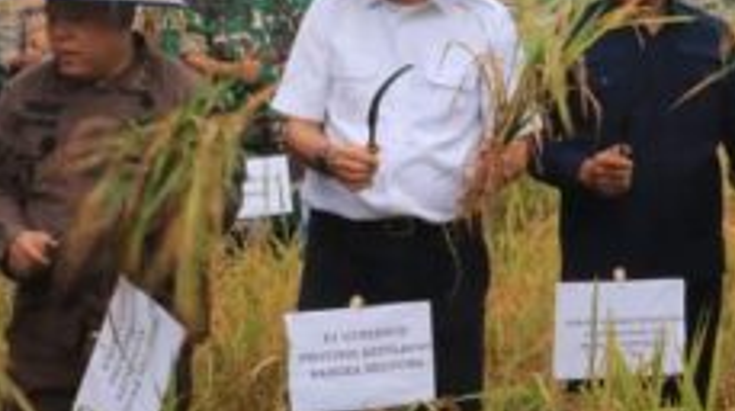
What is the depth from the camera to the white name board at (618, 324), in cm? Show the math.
Edges: (553, 331), (686, 331)
Physical size across the line of sight ≈ 26.3 cm
Size in the image = 686 - 553 = 133 px
Focal length ≈ 1780 px
Distance = focal length · physical size / size in the image = 1780 · 26.3 / 133 = 352.0 cm
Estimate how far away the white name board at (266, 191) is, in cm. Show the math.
Edges: (266, 155), (266, 219)
Physical size across the line of sight ≈ 17.6 cm
Size in the image = 219 - 155 = 64 px
Distance = focal length · physical size / size in the image = 1780 · 17.6 / 64 = 489.5 cm
